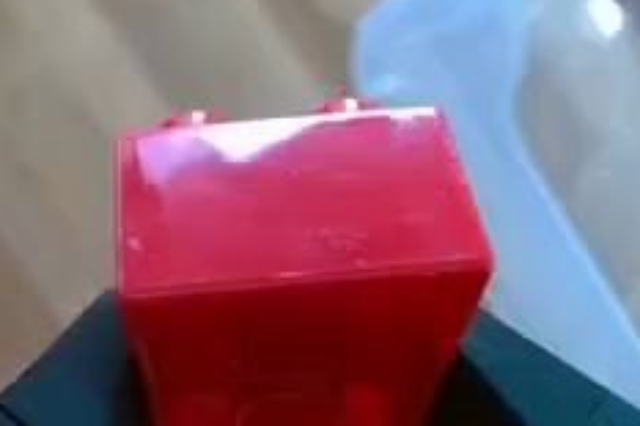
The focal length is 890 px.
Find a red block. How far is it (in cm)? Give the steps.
Pixel: (300, 243)
Endpoints: (127, 326), (477, 301)
Apparent size = √((477 - 127)² + (326 - 301)²) = 351 px
Actual size ≈ 3.0 cm
Distance = focal length × actual size / apparent size = 890 × 3.0 / 351 = 7.6 cm
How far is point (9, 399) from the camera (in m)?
0.07
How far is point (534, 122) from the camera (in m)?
0.30
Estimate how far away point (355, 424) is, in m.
0.09
